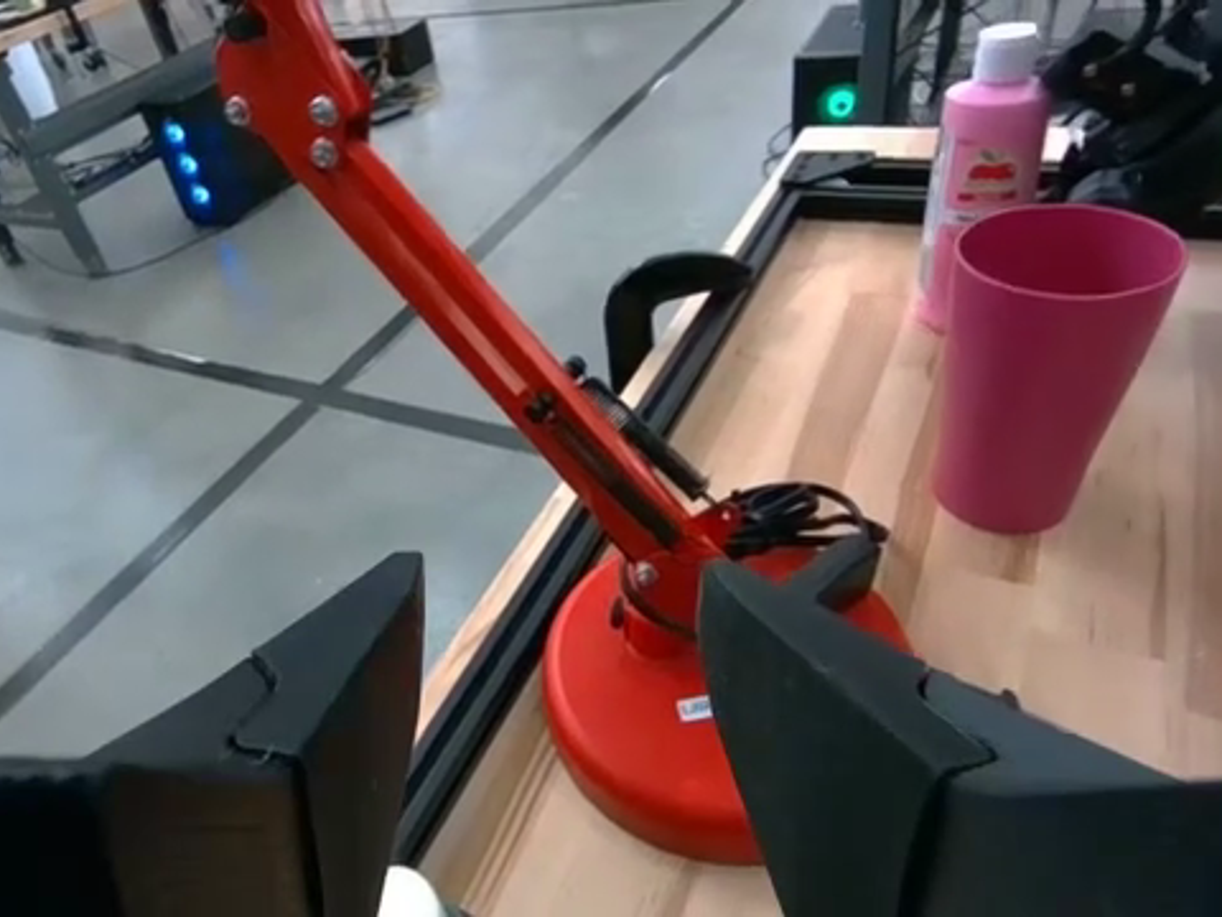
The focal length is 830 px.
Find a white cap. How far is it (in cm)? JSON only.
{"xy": [1009, 42], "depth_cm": 39.7}
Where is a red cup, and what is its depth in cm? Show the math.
Location: (1073, 268)
Opposite edges: (1037, 531), (1077, 205)
Size in the image = sqrt((1077 - 1037)^2 + (531 - 205)^2) = 328 px
True size: about 14.2 cm
Depth = focal length * true size / size in the image = 830 * 14.2 / 328 = 35.9 cm
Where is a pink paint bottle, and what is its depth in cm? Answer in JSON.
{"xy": [999, 105], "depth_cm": 40.0}
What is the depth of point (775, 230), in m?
0.60
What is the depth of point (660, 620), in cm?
30.5
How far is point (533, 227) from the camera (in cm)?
267.9
